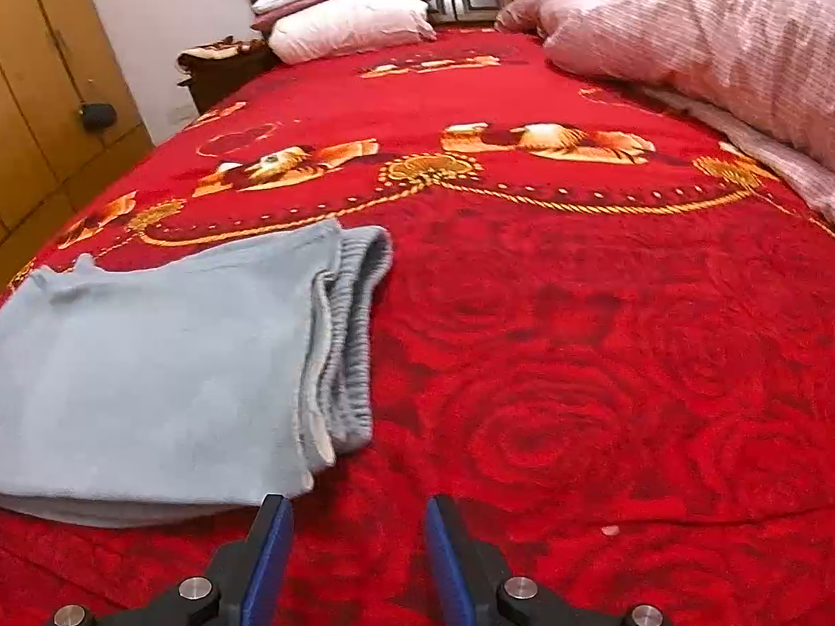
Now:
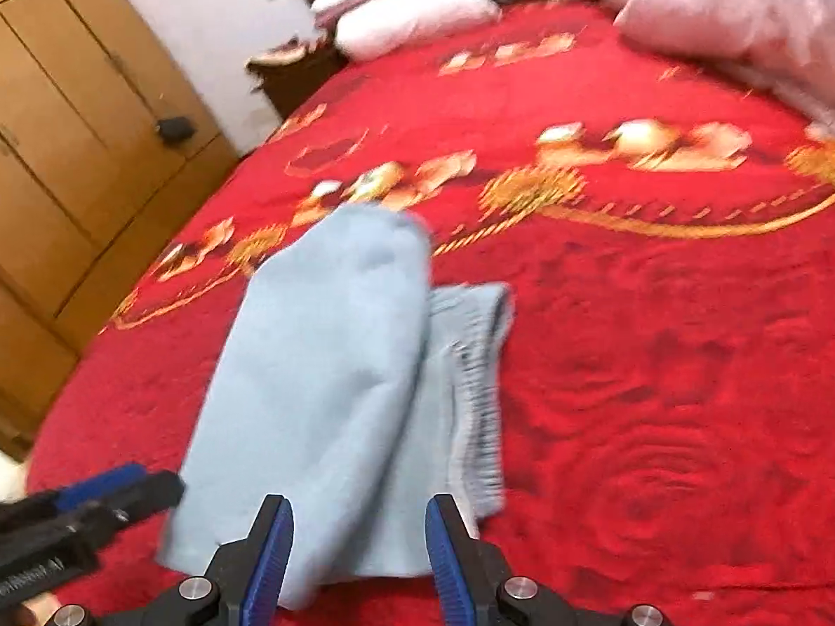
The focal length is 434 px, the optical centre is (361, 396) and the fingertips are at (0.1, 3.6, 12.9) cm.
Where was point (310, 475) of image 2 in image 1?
[186, 413]
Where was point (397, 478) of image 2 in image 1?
[267, 408]
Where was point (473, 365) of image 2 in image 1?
[340, 293]
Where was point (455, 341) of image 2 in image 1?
[320, 269]
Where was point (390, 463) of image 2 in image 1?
[262, 396]
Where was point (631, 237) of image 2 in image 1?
[526, 208]
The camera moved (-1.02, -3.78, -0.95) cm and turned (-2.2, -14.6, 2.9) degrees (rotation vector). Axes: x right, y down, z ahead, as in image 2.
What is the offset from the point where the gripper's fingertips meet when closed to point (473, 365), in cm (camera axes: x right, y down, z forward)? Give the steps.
Match in image 1: (340, 293)
Lens distortion: small
Corrected for the turn = (340, 293) rotated by (2.2, 14.6, -2.9) degrees = (446, 271)
Shift in y = 271 - 365 = -94 px
Pixels from centre = 271 - 396 = -125 px
Depth = (focal length × move down - pixels from centre × move ahead) / shift = (434 × (-3.78) - (-125) × (-0.95)) / (-94) = (-1640.52 - 118.75) / (-94) = -1759.27 / (-94) = 18.7 cm
Right of the camera ≈ 5.0 cm
Down from the camera ≈ -1.4 cm
Offset = (right, down, depth) - fingertips = (5.0, -1.4, 18.7) - (0.1, 3.6, 12.9) = (4.9, -5.0, 5.8) cm
Would closing now pinch that exact spot? no
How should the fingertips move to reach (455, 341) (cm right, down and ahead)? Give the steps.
Match in image 1: (320, 269)
Lens distortion: small
Corrected for the turn = (320, 269) rotated by (2.2, 14.6, -2.9) degrees = (424, 249)
Shift in y = 249 - 341 = -92 px
Pixels from centre = 249 - 396 = -147 px
Depth = (focal length × move down - pixels from centre × move ahead) / shift = (434 × (-3.78) - (-147) × (-0.95)) / (-92) = (-1640.52 - 139.65) / (-92) = -1780.17 / (-92) = 19.3 cm
Right of the camera = (x - centre x) × depth / focal length = (455 - 361) × 19.3 / 434 = 4.2 cm
Down from the camera = (y - centre y) × depth / focal length = (341 - 396) × 19.3 / 434 = -2.4 cm
Offset = (right, down, depth) - fingertips = (4.2, -2.4, 19.3) - (0.1, 3.6, 12.9) = (4.1, -6.0, 6.4) cm
Would closing now pinch that exact spot? no
